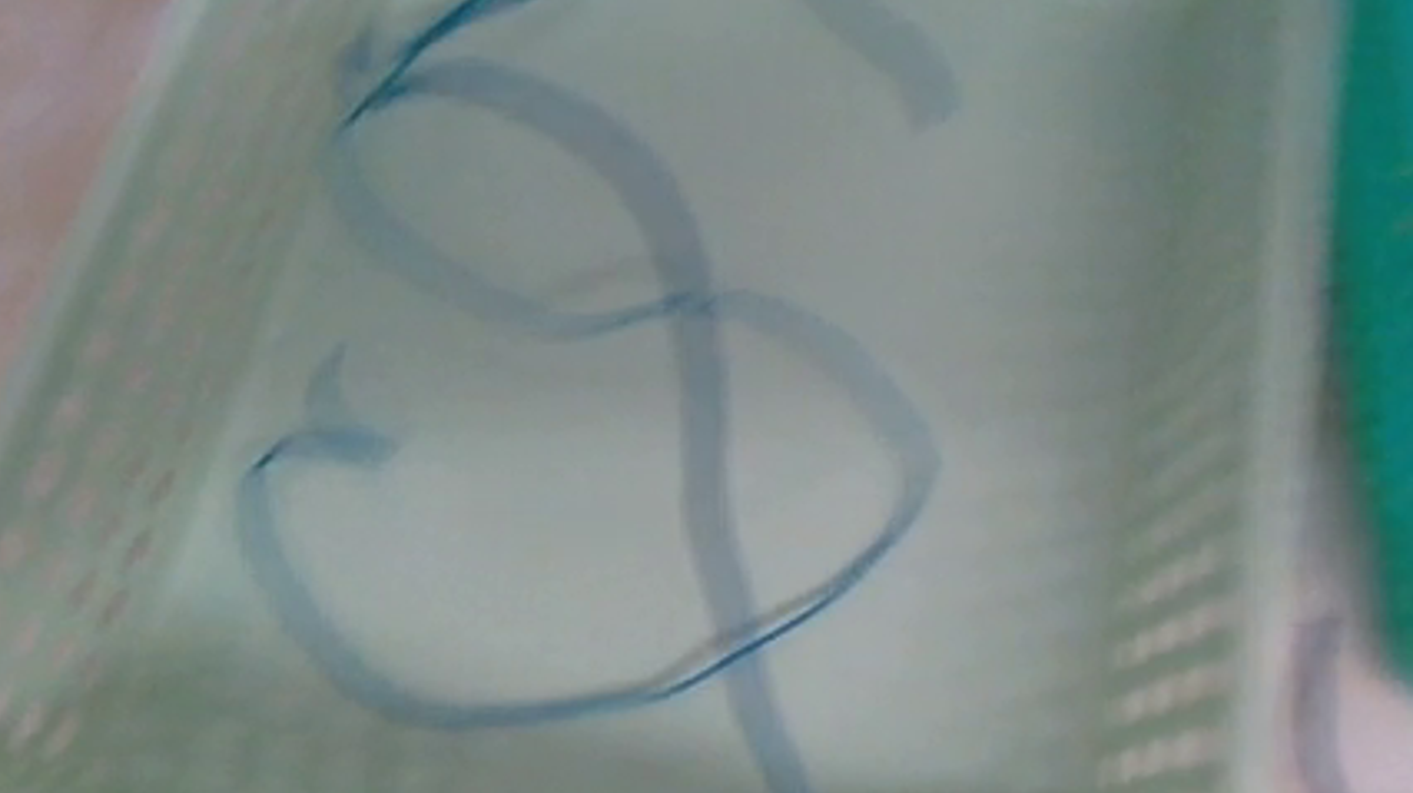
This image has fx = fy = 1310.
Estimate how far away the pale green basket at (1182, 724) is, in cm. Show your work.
Actual span ≈ 25.6 cm
Edges: (83, 215), (1301, 451)
Span in the image = √((1301 − 83)² + (451 − 215)²) = 1241 px
Depth = focal length × actual span ÷ span in the image = 1310 × 25.6 ÷ 1241 = 27.0 cm
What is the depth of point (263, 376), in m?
0.33
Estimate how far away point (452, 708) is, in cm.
31.7
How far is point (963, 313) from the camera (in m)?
0.37
